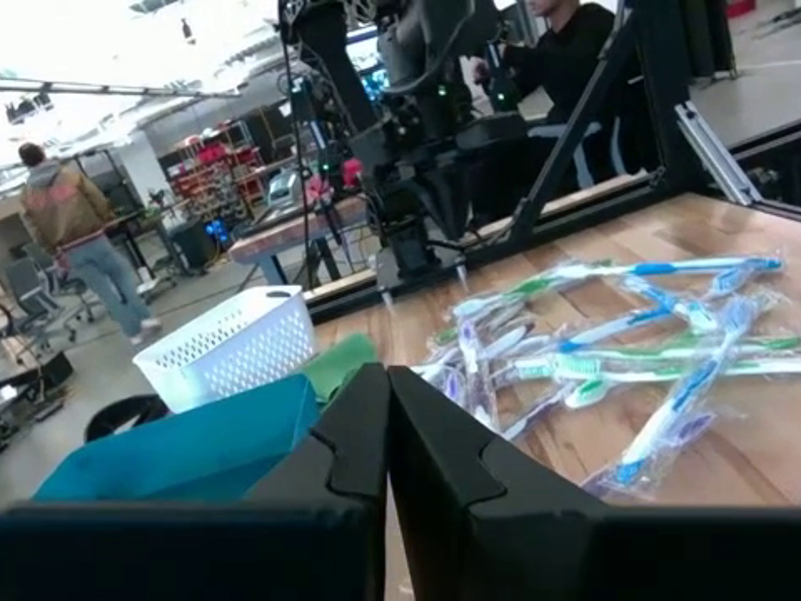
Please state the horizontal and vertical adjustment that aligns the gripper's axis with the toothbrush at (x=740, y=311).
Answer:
Right by 27.7 centimeters, down by 8.0 centimeters.
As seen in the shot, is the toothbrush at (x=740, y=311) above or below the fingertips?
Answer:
Above.
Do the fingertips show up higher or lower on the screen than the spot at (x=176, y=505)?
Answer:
Higher.
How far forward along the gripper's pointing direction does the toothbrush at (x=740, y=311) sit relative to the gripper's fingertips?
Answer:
26.6 centimeters.
